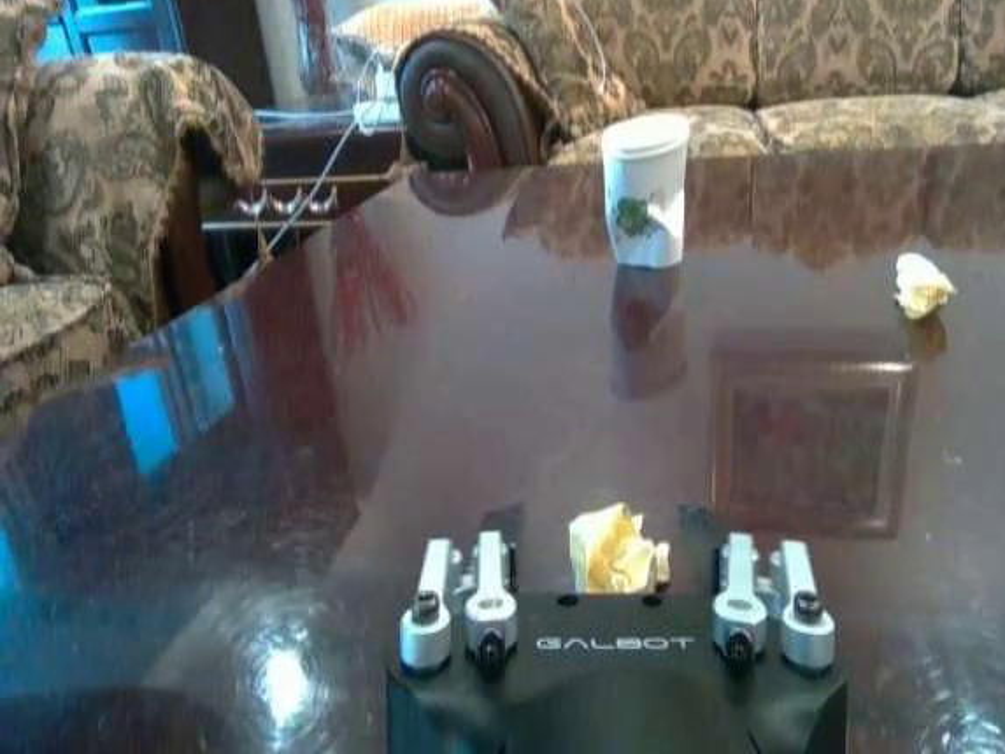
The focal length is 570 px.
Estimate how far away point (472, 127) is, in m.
1.263
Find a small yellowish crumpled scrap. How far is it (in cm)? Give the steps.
Pixel: (612, 547)
Edges: (570, 547), (658, 547)
Size in pixels = 658 - 570 = 88 px
Actual size ≈ 3.1 cm
Distance = focal length × actual size / size in pixels = 570 × 3.1 / 88 = 20.1 cm
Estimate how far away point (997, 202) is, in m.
0.512
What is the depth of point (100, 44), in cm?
196.9
